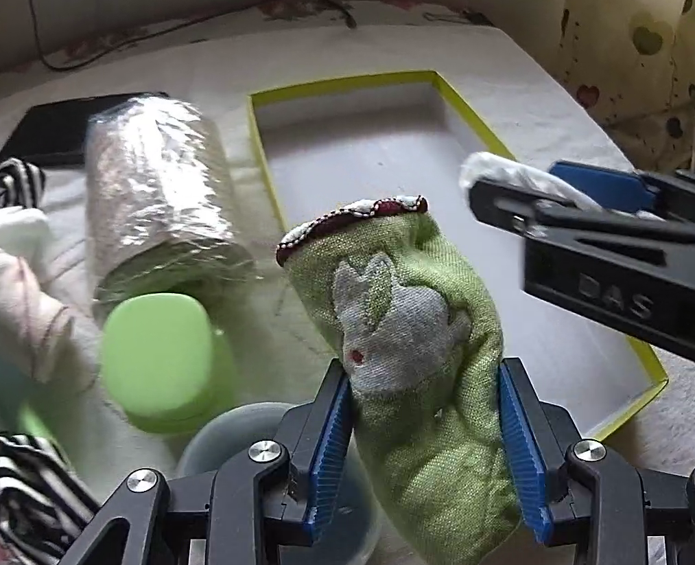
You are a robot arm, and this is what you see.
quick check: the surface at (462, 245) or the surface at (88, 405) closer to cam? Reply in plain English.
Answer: The surface at (88, 405) is closer to the camera.
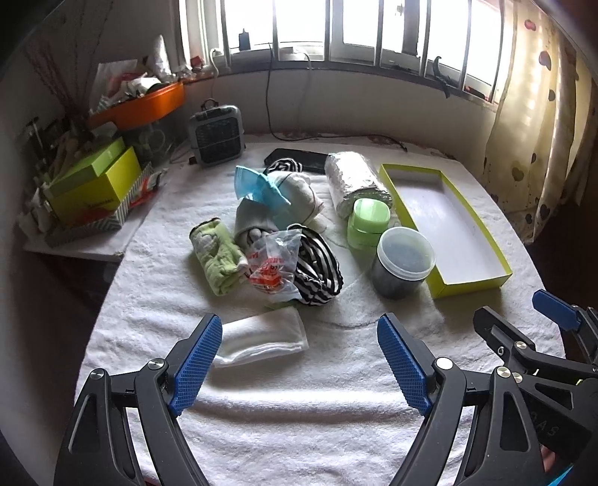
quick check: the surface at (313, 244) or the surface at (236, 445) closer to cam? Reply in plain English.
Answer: The surface at (236, 445) is closer to the camera.
